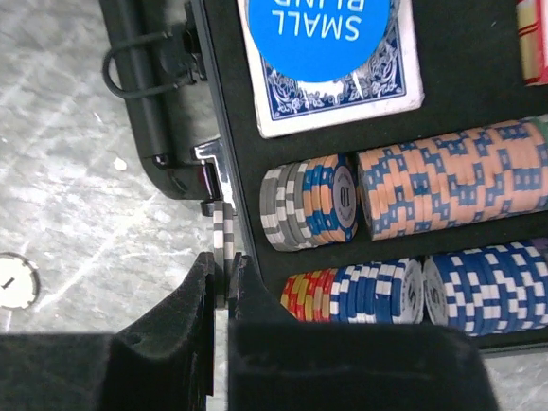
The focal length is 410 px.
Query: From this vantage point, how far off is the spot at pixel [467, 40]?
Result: 16.8 centimeters
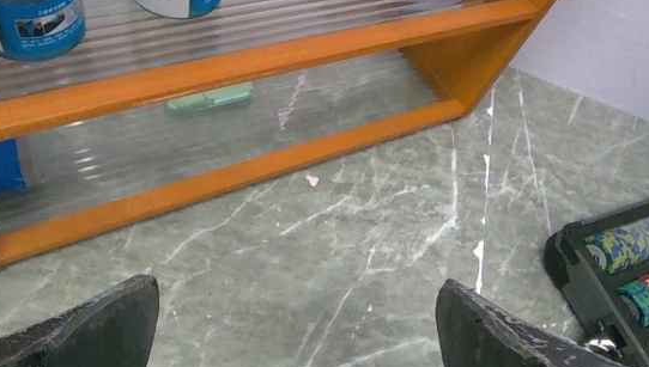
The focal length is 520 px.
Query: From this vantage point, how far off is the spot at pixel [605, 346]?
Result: 43.7 centimeters
